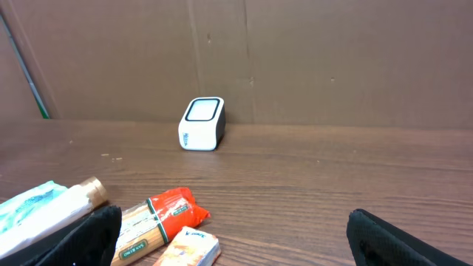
Question: Does a leftward nudge carry the spaghetti bag @ (155, 220) toward the centre or away from the centre of the image?
Answer: away from the centre

Question: If the right side of the image is trimmed away right up to the gripper, is the orange-and-white tissue pack @ (193, 250) removed?
Answer: no

